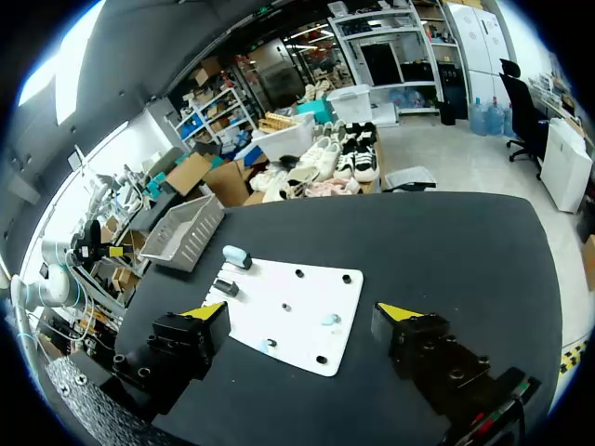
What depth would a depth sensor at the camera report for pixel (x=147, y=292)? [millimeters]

511 mm.

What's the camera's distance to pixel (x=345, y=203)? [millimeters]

406 mm.

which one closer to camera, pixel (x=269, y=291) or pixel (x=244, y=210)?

Pixel (x=269, y=291).

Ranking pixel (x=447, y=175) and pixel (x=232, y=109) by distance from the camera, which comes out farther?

Pixel (x=232, y=109).

